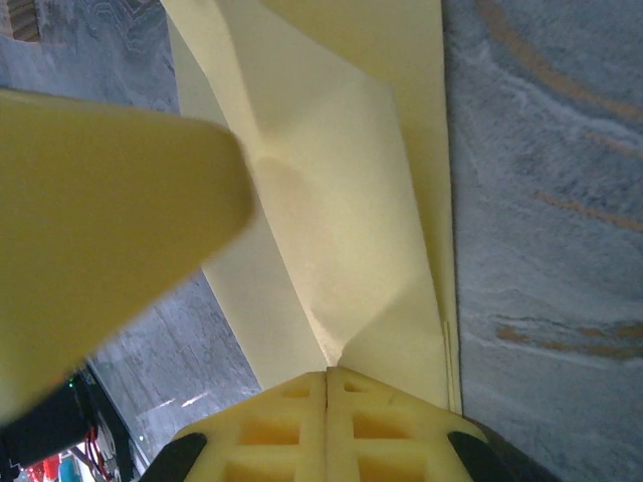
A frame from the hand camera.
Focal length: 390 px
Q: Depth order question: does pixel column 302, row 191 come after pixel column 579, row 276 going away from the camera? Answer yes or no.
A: yes
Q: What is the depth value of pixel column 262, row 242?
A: 10.8 centimeters
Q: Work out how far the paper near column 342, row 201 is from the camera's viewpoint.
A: 8.1 centimeters
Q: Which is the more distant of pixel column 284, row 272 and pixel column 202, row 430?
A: pixel column 284, row 272
